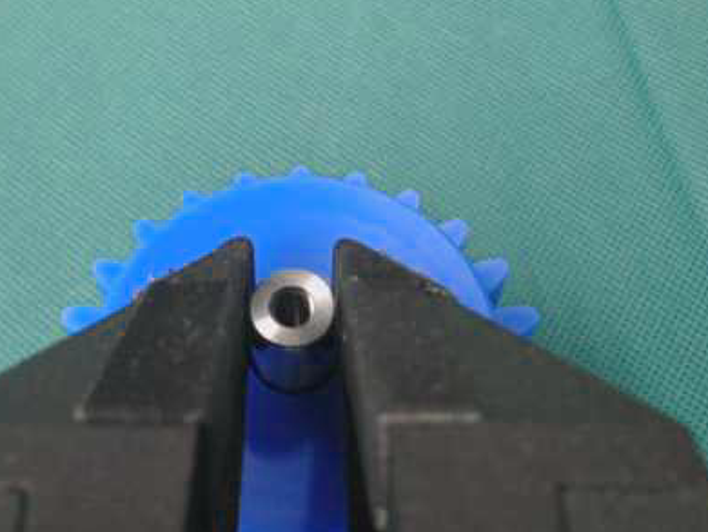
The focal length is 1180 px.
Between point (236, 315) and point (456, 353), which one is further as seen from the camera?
point (236, 315)

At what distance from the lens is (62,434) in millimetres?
93

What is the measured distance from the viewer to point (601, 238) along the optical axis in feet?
0.763

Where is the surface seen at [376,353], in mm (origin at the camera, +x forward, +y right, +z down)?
(115, 2, 8)

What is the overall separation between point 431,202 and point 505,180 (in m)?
0.016

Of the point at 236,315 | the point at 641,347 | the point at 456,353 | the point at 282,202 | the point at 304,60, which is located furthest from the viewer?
the point at 304,60

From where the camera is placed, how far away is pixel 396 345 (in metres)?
0.114

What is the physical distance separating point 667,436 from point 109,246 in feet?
0.509

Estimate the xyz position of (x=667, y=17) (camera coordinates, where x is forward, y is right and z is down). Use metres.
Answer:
(0.259, 0.068, -0.054)

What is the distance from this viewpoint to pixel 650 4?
0.260m

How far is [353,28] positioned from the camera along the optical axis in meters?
0.256

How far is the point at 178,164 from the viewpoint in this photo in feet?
0.784

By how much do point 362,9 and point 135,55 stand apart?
51 millimetres

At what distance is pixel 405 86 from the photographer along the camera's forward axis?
24.9 centimetres

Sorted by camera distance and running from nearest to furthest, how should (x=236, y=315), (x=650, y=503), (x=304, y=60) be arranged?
(x=650, y=503)
(x=236, y=315)
(x=304, y=60)

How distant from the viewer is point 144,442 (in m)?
0.092

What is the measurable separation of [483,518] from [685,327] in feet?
0.494

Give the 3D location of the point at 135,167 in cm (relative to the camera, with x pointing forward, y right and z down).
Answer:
(23.8, -4.5, -2.0)

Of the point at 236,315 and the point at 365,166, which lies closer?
the point at 236,315

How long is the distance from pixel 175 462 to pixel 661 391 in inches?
5.64

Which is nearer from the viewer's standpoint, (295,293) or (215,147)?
(295,293)

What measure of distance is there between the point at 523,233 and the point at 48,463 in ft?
0.514

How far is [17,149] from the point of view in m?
0.240
